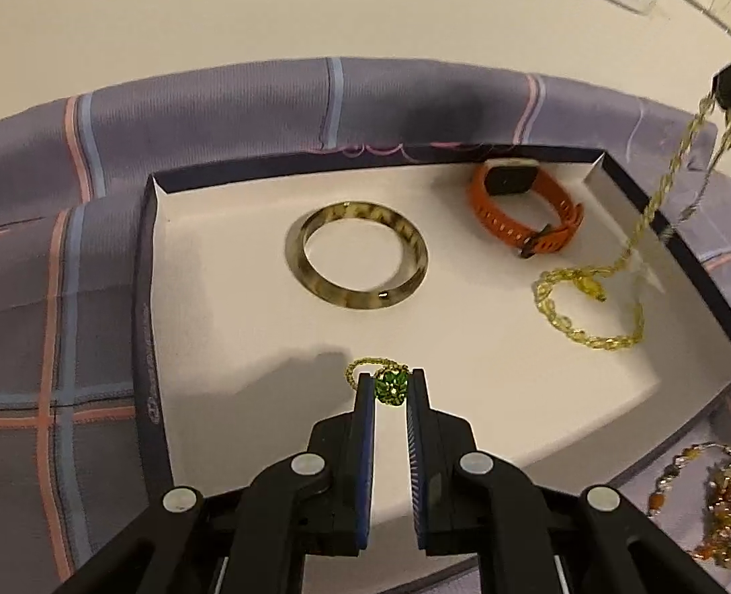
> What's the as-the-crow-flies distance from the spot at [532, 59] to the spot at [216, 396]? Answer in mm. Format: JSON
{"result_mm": 339}
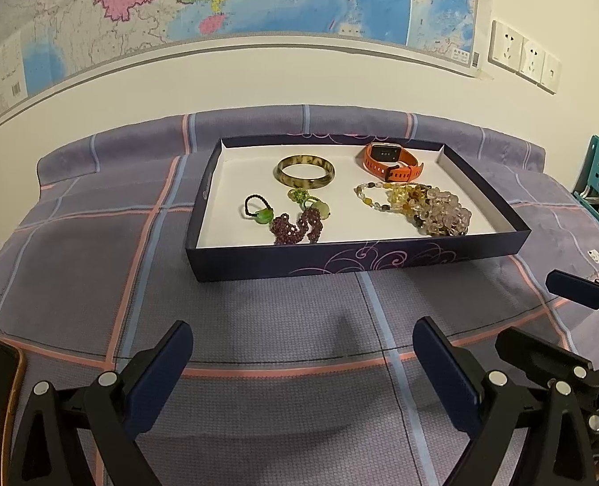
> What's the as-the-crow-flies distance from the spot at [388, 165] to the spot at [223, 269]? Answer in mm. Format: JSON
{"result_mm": 247}
